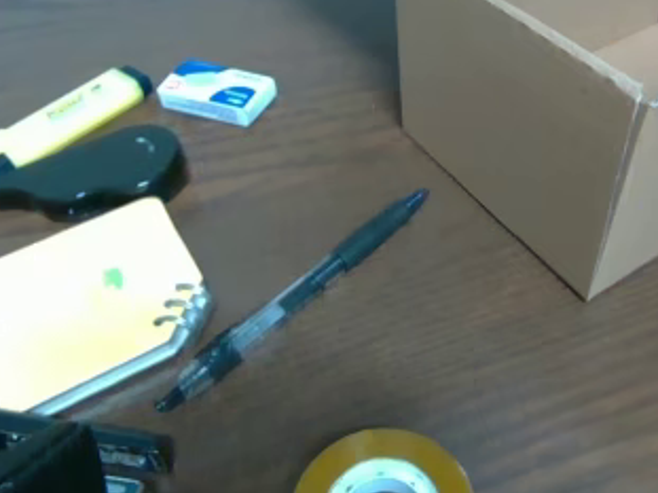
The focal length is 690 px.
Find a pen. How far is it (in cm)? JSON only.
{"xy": [229, 348], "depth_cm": 25.7}
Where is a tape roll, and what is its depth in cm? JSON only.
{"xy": [375, 462], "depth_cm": 21.4}
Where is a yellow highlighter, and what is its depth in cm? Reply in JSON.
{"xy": [22, 142], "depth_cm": 33.1}
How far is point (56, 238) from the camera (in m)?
0.29
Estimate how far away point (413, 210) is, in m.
0.31
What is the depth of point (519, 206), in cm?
28.5
